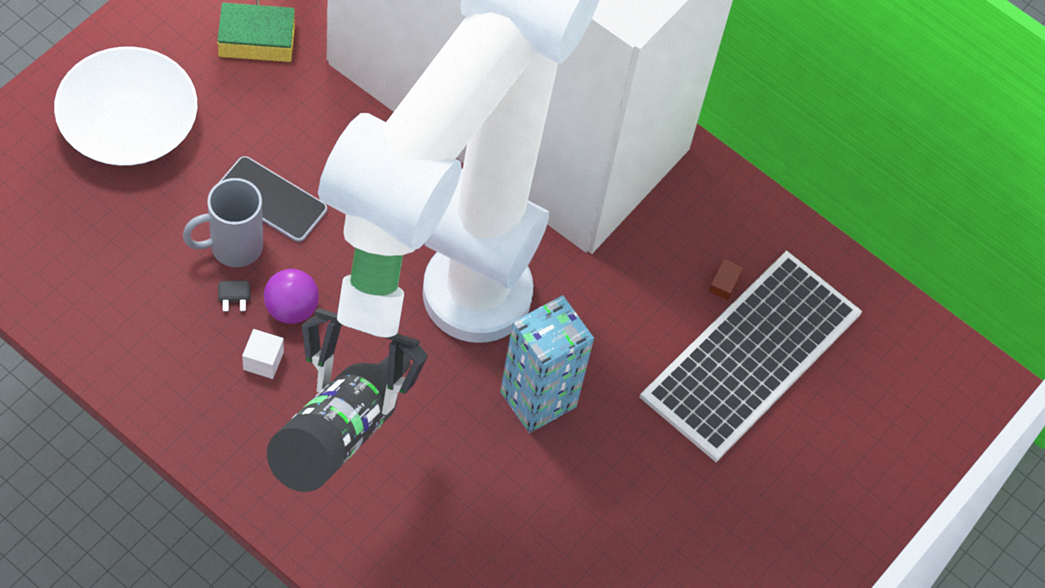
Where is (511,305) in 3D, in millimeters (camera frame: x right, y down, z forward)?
(-14, 15, 2808)

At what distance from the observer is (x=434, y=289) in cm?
280.9

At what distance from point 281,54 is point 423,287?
0.41 meters

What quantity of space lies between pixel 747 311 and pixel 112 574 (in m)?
1.16

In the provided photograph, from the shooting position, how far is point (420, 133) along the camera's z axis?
2313 millimetres

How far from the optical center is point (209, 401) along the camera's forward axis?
2.74 metres

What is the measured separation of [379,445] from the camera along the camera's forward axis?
107.68 inches

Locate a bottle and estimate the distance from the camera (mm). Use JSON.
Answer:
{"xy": [331, 427], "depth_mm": 2366}

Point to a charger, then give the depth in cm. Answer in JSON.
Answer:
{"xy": [234, 293], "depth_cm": 280.4}

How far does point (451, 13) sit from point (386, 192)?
1.484 ft

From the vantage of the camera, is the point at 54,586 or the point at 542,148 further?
the point at 54,586

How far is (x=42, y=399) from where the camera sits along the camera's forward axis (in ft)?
11.57

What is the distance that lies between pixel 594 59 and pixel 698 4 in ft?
0.46

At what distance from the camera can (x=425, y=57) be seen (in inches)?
110.78

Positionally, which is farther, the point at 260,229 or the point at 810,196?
the point at 810,196

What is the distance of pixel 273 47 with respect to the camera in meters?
2.97

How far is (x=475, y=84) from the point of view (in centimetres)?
230.2

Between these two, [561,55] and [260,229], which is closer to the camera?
[561,55]

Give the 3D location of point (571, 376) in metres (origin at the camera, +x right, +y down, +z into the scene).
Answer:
(0.060, 0.102, 2.680)
